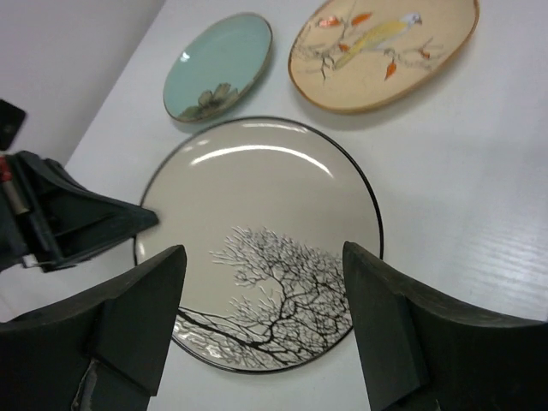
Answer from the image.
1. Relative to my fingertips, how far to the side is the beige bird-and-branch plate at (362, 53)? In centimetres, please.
About 10.4 centimetres right, I think.
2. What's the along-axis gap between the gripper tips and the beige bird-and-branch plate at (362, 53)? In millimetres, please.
Estimated 293 millimetres.
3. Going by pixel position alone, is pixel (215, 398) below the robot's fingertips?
Yes.
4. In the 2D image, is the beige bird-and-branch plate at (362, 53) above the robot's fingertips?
Yes.
